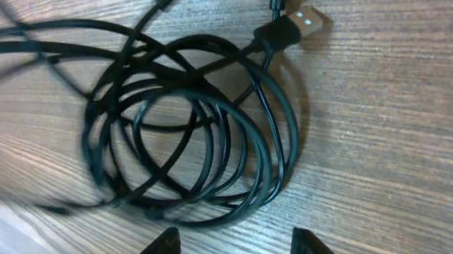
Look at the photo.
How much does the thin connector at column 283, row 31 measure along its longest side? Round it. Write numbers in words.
Three centimetres
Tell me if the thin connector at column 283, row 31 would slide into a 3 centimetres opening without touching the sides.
Yes
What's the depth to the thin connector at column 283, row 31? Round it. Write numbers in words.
Thirteen centimetres
